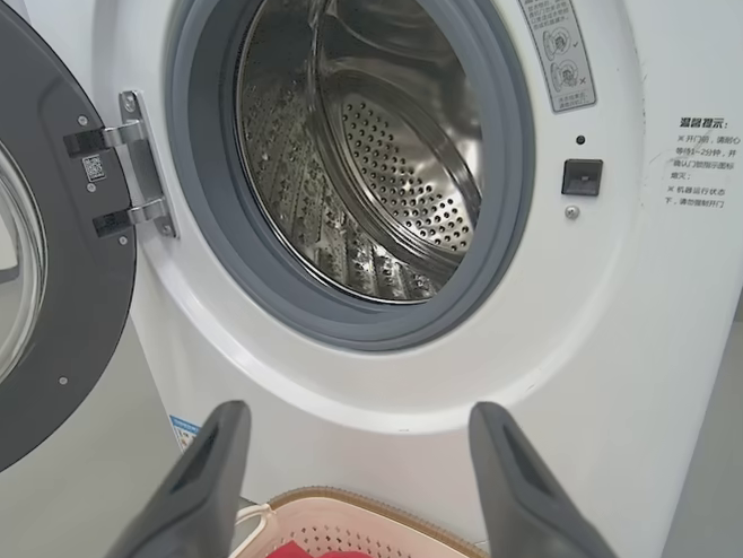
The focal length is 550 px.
Operator: Give the position of the printed notice in the camera frame (x right, y down, z forward), in inches.
Robot: (7.1, -3.6, 10.7)
